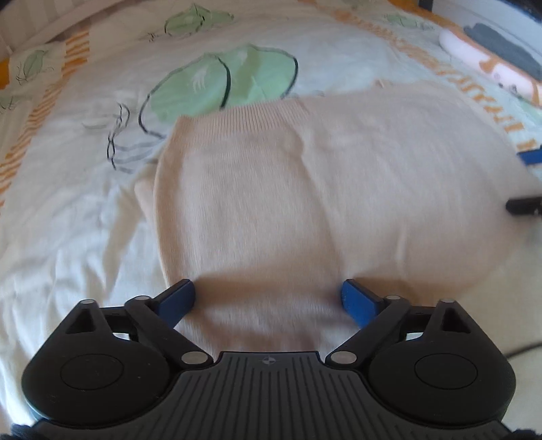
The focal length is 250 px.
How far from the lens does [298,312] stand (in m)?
0.14

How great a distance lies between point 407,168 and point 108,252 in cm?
24.4

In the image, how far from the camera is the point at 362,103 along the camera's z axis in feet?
0.76

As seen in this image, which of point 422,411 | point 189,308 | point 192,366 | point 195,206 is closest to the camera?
point 422,411

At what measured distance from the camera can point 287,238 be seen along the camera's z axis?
15.7 centimetres

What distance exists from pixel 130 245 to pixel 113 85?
1.315 ft

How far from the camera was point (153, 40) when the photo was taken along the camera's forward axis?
0.52 m

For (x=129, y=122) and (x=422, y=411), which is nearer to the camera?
(x=422, y=411)

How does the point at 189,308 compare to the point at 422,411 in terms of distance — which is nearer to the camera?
the point at 422,411

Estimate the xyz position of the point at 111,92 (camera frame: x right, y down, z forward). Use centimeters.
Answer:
(-29.0, -24.9, 35.3)

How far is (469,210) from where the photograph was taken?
0.16m

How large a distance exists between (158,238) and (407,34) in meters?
0.79

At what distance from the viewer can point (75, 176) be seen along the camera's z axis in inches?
9.16

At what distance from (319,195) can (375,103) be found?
14.9 centimetres

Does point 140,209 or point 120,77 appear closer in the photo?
point 140,209

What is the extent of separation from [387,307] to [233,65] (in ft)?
1.26

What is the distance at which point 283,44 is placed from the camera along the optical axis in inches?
14.60

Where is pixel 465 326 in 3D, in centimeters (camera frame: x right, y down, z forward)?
(6.8, 3.5, 6.2)

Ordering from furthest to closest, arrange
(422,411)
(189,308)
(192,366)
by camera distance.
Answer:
(189,308) → (192,366) → (422,411)

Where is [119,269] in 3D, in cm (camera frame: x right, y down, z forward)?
(-11.1, 3.2, 16.3)

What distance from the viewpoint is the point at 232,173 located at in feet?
0.59

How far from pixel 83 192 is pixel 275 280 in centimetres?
22.0

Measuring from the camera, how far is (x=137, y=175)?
8.27 inches
